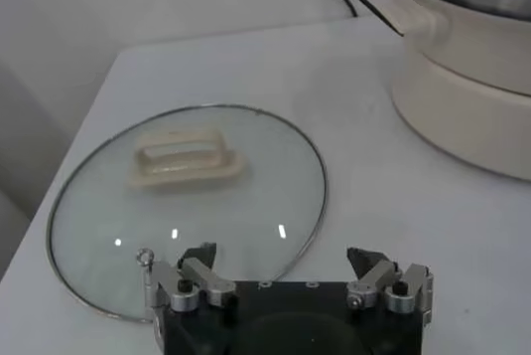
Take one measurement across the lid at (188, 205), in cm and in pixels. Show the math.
Real span ≈ 28.2 cm
Endpoints: (48, 250), (323, 163)
Span in the image = √((323 - 48)² + (250 - 163)²) = 288 px
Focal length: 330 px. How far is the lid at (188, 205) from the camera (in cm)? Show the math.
Distance = focal length × real span / span in the image = 330 × 28.2 / 288 = 32.3 cm
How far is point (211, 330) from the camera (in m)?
0.131
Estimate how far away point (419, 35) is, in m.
0.293
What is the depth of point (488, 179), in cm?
32.2
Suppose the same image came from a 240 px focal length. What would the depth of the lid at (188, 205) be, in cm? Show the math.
Distance = focal length × real span / span in the image = 240 × 28.2 / 288 = 23.5 cm
